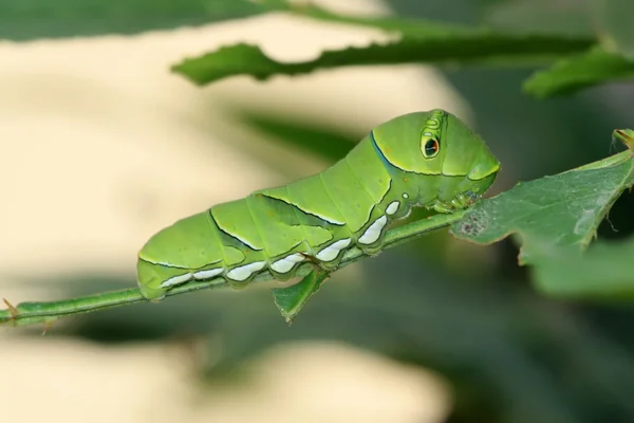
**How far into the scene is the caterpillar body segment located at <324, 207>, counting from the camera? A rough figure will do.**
I'd estimate 13 cm.

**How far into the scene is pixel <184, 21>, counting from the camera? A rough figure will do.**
I'd estimate 14 cm.

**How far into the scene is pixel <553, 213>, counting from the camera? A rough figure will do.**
I'd estimate 10 cm.

